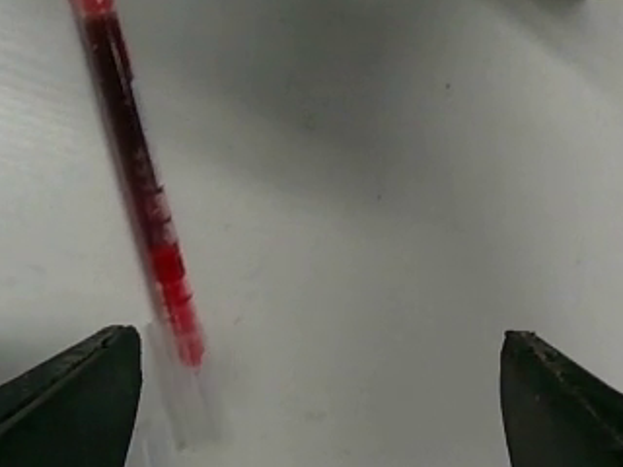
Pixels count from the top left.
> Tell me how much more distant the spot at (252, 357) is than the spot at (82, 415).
With the spot at (82, 415) set to zero depth, the spot at (252, 357) sits at 13.2 centimetres.
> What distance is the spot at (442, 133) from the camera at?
The camera sees the spot at (442, 133) at a depth of 29.6 centimetres.
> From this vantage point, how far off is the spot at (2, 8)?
The range from the camera to the spot at (2, 8) is 19.2 centimetres.
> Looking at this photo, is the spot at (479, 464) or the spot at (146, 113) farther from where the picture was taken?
Ranking the spot at (479, 464) and the spot at (146, 113) by depth, the farther comes out as the spot at (479, 464).
